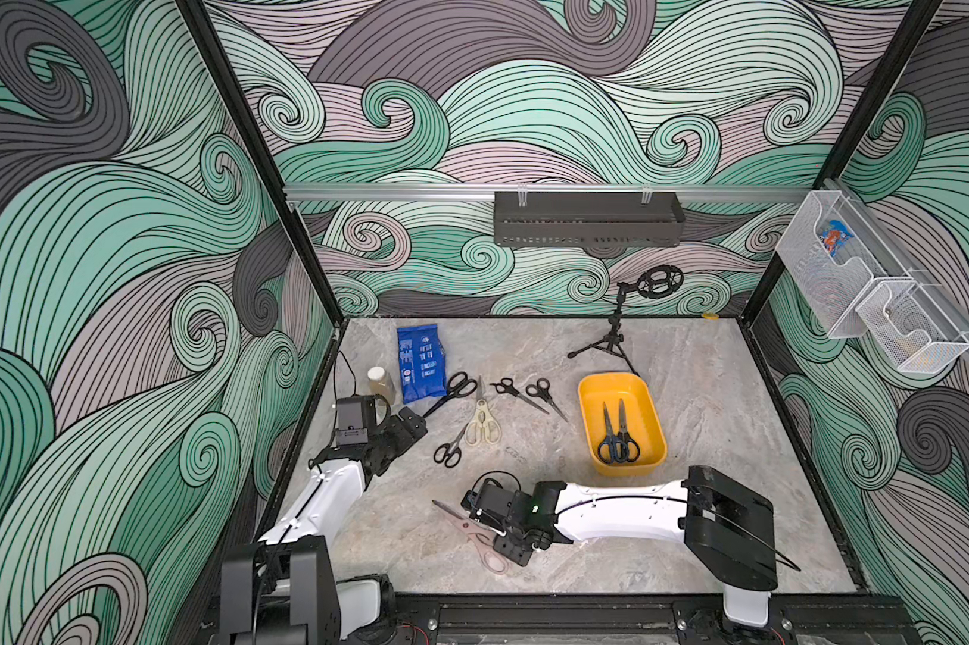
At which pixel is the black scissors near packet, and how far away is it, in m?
(458, 385), 1.079 m
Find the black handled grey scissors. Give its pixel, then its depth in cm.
(450, 454), 95.9 cm
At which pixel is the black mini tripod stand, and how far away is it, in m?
(653, 282), 0.953 m
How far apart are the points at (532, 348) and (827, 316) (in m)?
0.658
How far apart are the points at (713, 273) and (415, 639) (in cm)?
108.1
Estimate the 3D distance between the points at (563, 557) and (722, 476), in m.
0.444
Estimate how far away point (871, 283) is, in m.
0.719
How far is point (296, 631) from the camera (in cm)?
41.3
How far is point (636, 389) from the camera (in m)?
1.024
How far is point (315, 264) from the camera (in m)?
1.114
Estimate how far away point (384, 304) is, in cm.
125.6
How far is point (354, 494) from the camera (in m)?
0.594
